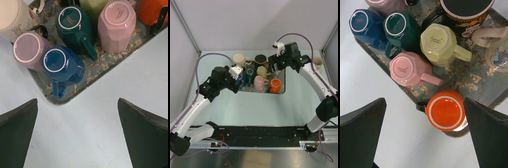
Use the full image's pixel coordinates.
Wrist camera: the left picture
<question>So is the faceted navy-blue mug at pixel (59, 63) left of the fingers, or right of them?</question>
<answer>left</answer>
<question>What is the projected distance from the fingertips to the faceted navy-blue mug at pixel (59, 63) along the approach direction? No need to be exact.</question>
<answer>12 centimetres</answer>
